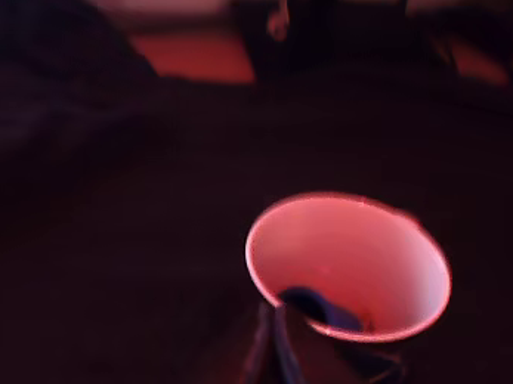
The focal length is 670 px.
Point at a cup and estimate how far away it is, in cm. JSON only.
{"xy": [419, 244], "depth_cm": 28.5}
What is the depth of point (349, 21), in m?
0.659
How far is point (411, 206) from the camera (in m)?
0.424
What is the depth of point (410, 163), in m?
0.461
